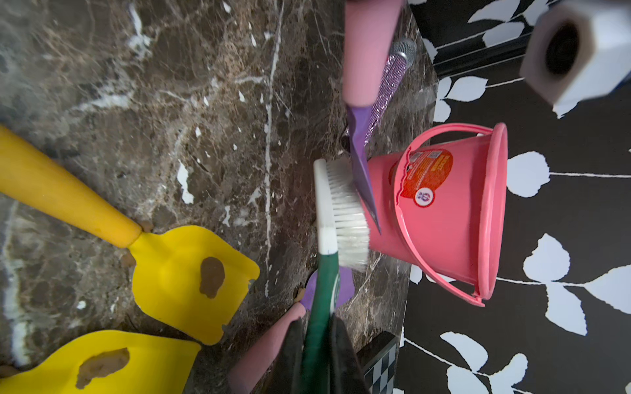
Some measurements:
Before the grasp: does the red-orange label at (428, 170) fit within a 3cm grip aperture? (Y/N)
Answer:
N.
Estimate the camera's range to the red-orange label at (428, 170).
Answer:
~27.9cm.
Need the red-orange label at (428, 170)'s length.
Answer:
~7.2cm.
